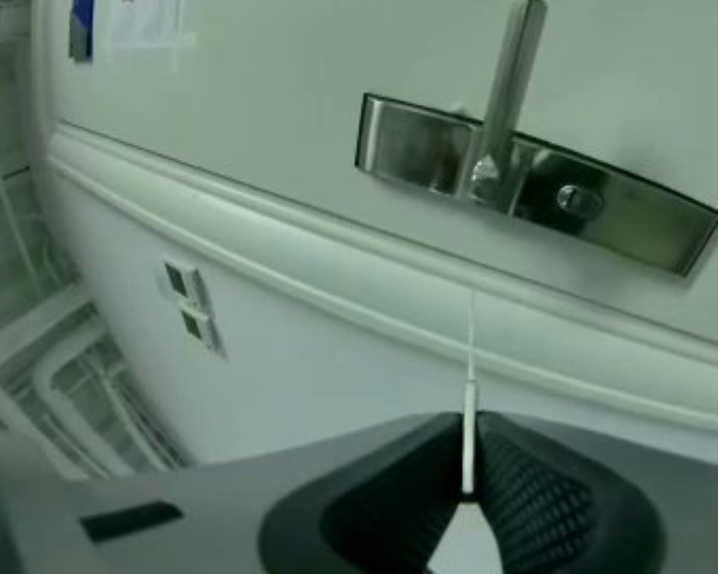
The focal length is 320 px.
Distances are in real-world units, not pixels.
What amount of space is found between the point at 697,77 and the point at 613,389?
1.057 feet

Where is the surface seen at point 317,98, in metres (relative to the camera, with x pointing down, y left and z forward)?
(-0.178, 0.048, 0.287)

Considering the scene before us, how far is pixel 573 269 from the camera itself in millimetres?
247

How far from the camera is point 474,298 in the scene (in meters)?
0.312

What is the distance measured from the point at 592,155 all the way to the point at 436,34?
0.528 ft

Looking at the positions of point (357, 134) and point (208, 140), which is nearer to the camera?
point (357, 134)

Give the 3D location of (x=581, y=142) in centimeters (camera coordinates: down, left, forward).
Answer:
(-11.4, -16.6, 18.9)

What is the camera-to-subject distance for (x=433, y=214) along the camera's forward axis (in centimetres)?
29.0

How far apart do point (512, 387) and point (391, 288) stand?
0.196 m

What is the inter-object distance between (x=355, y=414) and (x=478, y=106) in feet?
1.653

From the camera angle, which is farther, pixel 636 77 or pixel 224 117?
pixel 224 117

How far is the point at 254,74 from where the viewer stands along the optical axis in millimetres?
308

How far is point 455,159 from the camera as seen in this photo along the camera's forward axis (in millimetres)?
242

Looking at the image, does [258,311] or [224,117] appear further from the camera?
[258,311]

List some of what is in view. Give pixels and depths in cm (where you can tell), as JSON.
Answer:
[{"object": "small round keyhole", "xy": [579, 205], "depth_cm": 20.7}, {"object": "plate", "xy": [539, 178], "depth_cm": 21.4}, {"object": "handle", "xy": [512, 79], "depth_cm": 14.8}, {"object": "key", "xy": [471, 399]}]

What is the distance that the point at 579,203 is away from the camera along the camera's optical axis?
206 mm

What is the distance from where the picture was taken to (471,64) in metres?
0.203

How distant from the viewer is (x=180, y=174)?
1.470ft
